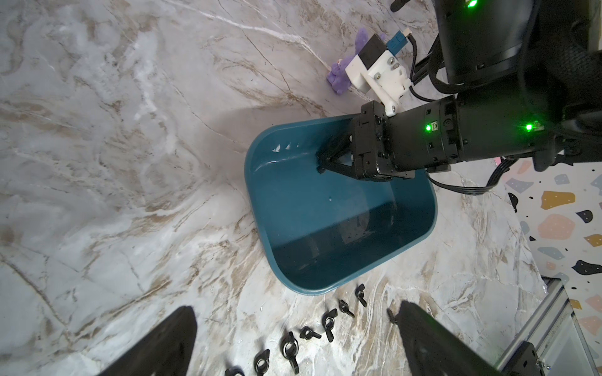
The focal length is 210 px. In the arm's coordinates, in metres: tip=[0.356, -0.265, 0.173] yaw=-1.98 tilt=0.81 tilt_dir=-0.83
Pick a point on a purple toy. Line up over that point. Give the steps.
Purple toy: at (337, 77)
Going straight down, the gripper lands at: (242, 279)
Error right in the image: about 0.121 m
Error up in the image: about 0.266 m
Image right, in the arm's axes = (cos(yaw), sin(yaw)) = (cos(-1.98), sin(-1.98)) = (-0.398, -0.917)
Image up, in the arm's axes = (-sin(yaw), cos(yaw)) = (0.917, -0.398)
Move = error right * image right + error up * image up = 0.121 * (-0.398, -0.917) + 0.266 * (0.917, -0.398) = (0.196, -0.217) m
Target = tip + move = (0.356, -0.265) + (0.196, -0.217) = (0.552, -0.482) m
Distance to move = sqrt(0.196^2 + (-0.217)^2) = 0.292 m
Lined up already (within 0.02 m)? 0.292 >= 0.02, so no
